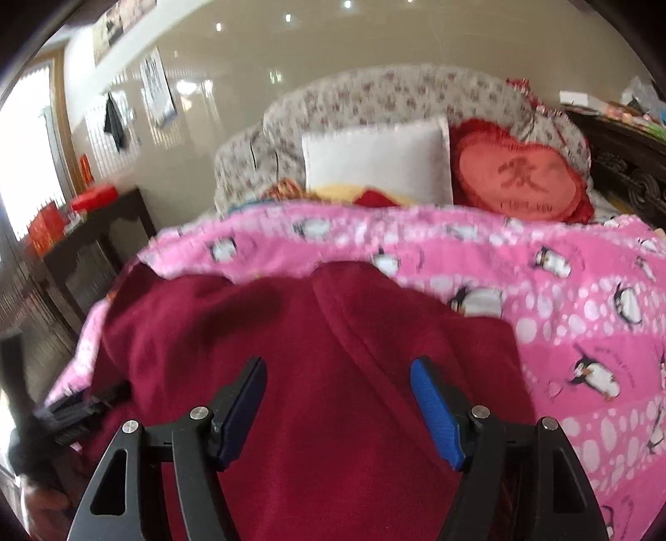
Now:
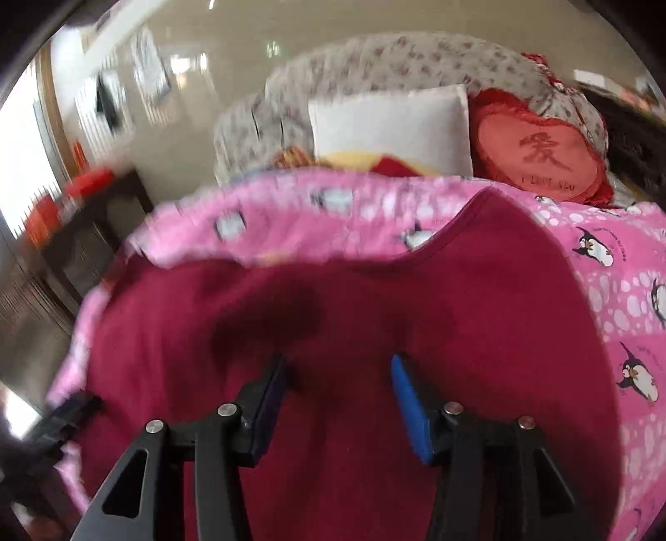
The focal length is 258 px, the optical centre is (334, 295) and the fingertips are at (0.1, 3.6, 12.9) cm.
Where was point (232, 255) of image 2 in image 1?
[224, 273]
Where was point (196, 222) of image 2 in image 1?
[194, 244]
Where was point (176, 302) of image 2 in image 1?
[174, 309]
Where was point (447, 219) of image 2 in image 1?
[410, 244]
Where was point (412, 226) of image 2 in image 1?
[377, 250]
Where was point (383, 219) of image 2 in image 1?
[353, 246]
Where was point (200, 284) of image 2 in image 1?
[194, 294]
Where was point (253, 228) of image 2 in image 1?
[242, 252]
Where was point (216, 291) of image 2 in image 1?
[208, 302]
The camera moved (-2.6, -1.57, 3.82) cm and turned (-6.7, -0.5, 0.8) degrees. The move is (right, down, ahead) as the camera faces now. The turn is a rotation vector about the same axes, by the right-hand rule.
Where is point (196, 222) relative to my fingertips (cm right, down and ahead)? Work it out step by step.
Match in image 1: (194, 244)
Lens distortion: too large to triangulate
Depth ≈ 26.5 cm
Right of the camera ≈ -16.3 cm
Down from the camera ≈ -8.7 cm
From the fingertips = (right, down, depth) − fingertips = (-16.3, -8.7, 26.5) − (0.1, 3.6, 12.9) = (-16.4, -12.3, 13.6) cm
Would closing now pinch that exact spot? no
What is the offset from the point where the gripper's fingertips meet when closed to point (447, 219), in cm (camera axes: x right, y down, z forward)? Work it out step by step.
Match in image 1: (410, 244)
Lens distortion: too large to triangulate
Depth ≈ 22.7 cm
Right of the camera ≈ 11.1 cm
Down from the camera ≈ -7.4 cm
From the fingertips = (right, down, depth) − fingertips = (11.1, -7.4, 22.7) − (0.1, 3.6, 12.9) = (11.0, -11.0, 9.8) cm
Would closing now pinch that exact spot? no
